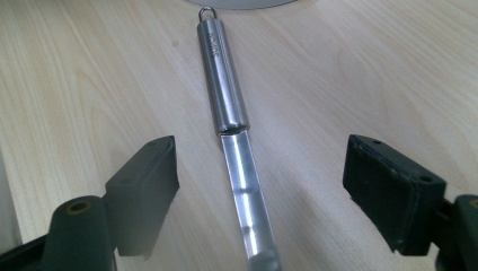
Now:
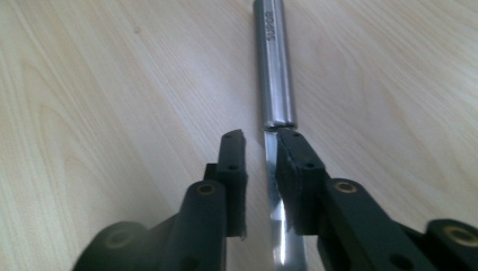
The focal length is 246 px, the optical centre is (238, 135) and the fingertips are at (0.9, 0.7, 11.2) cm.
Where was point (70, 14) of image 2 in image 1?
[117, 30]
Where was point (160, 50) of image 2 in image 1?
[195, 60]
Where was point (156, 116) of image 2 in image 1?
[191, 118]
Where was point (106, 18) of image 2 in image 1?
[148, 33]
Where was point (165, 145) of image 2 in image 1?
[199, 143]
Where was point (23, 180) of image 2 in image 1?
[76, 171]
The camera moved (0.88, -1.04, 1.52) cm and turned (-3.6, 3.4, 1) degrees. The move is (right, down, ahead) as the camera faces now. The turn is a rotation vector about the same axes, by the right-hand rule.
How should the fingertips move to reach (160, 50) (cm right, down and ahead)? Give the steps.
Match in image 1: (195, 60)
Lens distortion: small
Without the rotation = (195, 60) rotated by (3.6, -3.4, -1) degrees = (177, 43)
Shift in x = 177 - 160 = 17 px
Pixels from centre = 177 - 238 = -61 px
Depth = (focal length * move right - pixels from centre * move ahead) / shift = (246 * 0.88 - (-61) * 1.52) / 17 = (216.48 - (-92.72)) / 17 = 309.2 / 17 = 18.2 cm
Right of the camera = (x - centre x) * depth / focal length = (160 - 238) * 18.2 / 246 = -5.8 cm
Down from the camera = (y - centre y) * depth / focal length = (50 - 135) * 18.2 / 246 = -6.3 cm
From the fingertips = (right, down, depth) - fingertips = (-5.8, -6.3, 18.2) - (0.9, 0.7, 11.2) = (-6.7, -7.0, 7.0) cm
Between the fingers? no
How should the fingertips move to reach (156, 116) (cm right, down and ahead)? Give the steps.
Match in image 1: (191, 118)
Lens distortion: small
Without the rotation = (191, 118) rotated by (3.6, -3.4, -1) degrees = (175, 103)
Shift in x = 175 - 156 = 19 px
Pixels from centre = 175 - 238 = -63 px
Depth = (focal length * move right - pixels from centre * move ahead) / shift = (246 * 0.88 - (-63) * 1.52) / 19 = (216.48 - (-95.76)) / 19 = 312.24 / 19 = 16.4 cm
Right of the camera = (x - centre x) * depth / focal length = (156 - 238) * 16.4 / 246 = -5.5 cm
Down from the camera = (y - centre y) * depth / focal length = (116 - 135) * 16.4 / 246 = -1.3 cm
From the fingertips = (right, down, depth) - fingertips = (-5.5, -1.3, 16.4) - (0.9, 0.7, 11.2) = (-6.4, -2.0, 5.2) cm
Between the fingers? no
